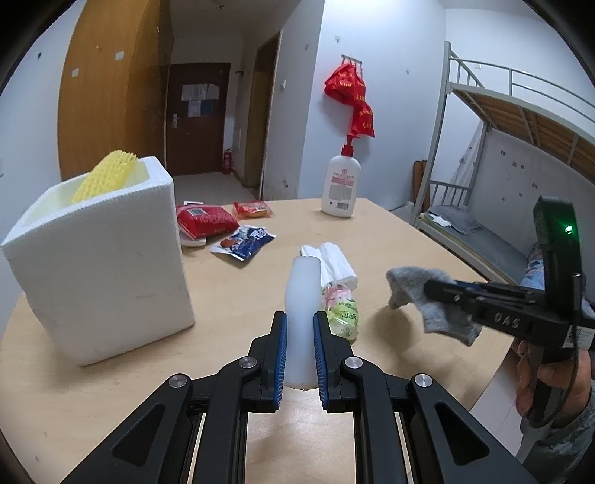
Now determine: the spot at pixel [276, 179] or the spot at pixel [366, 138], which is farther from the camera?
the spot at pixel [276, 179]
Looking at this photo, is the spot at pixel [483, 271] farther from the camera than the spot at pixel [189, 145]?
nope
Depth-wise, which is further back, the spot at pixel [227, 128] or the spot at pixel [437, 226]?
the spot at pixel [227, 128]
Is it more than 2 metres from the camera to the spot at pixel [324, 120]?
nope
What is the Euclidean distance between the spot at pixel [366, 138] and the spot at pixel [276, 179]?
0.9 metres
